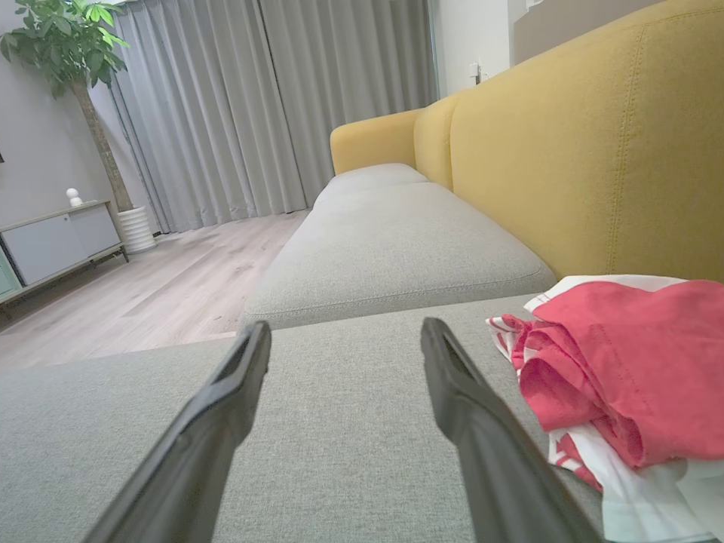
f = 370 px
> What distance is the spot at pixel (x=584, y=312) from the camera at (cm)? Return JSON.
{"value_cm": 23.7}
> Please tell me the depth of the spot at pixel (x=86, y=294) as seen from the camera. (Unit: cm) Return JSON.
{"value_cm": 215.6}
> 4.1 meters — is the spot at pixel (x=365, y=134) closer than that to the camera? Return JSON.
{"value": true}
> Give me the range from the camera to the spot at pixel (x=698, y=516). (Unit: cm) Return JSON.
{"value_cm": 16.9}
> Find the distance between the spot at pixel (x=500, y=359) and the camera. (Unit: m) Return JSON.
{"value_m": 0.315}
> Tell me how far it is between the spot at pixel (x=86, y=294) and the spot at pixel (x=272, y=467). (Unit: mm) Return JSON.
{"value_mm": 2518}
